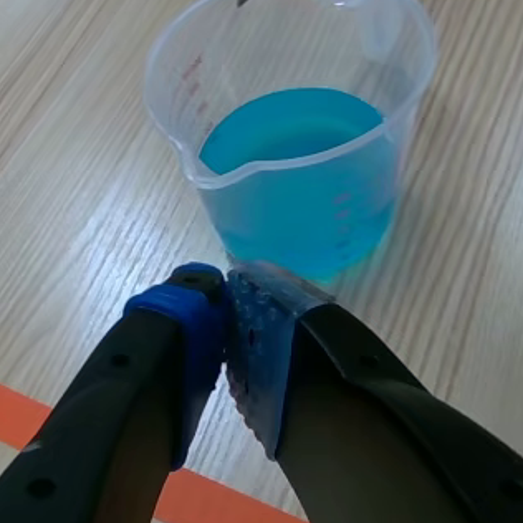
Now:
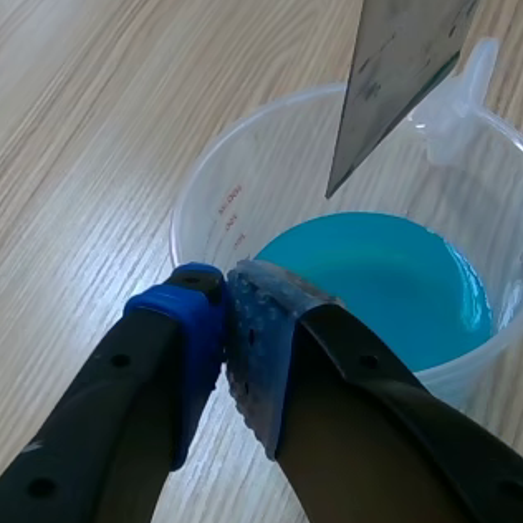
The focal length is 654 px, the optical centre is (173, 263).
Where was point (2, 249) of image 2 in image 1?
[9, 148]
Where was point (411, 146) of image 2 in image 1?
[336, 22]
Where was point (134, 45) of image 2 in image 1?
out of view
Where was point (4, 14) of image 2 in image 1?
out of view
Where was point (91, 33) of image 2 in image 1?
out of view
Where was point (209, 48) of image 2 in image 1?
out of view
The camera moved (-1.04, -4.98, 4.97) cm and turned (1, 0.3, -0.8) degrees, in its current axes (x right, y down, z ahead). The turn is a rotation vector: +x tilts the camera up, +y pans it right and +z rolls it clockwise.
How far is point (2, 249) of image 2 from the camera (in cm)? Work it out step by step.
Match in image 1: (9, 148)
Lens distortion: small
With the camera's turn undone = (9, 148) rotated by (-1, -0.3, 0.8) degrees = (7, 157)
Disparity in y = 157 - 249 = -92 px
Pixels from centre = 157 - 263 = -106 px
Depth = (focal length · move down - pixels from centre · move ahead) / disparity = (654 · (-4.98) - (-106) · 4.97) / (-92) = (-3256.92 - (-526.82)) / (-92) = -2730.1 / (-92) = 29.7 cm
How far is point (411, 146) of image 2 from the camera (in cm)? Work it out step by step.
Match in image 1: (336, 22)
Lens distortion: small
With the camera's turn undone = (336, 22) rotated by (-1, -0.3, 0.8) degrees = (335, 37)
Disparity in y = 37 - 146 = -109 px
Pixels from centre = 37 - 263 = -226 px
Depth = (focal length · move down - pixels from centre · move ahead) / disparity = (654 · (-4.98) - (-226) · 4.97) / (-109) = (-3256.92 - (-1123.22)) / (-109) = -2133.7 / (-109) = 19.6 cm
